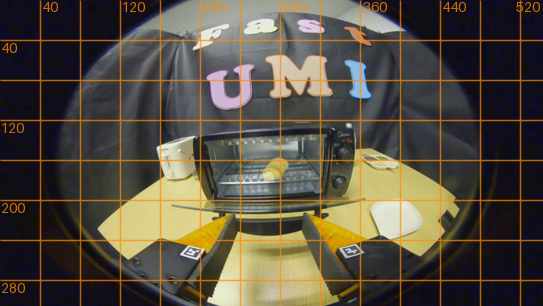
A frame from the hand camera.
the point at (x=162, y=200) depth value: 350mm
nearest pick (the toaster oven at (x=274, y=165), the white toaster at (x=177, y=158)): The toaster oven
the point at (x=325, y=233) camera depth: 91mm
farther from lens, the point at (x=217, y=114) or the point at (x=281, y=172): The point at (x=217, y=114)
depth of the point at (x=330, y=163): 287mm
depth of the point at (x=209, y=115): 767mm
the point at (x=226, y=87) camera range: 703mm
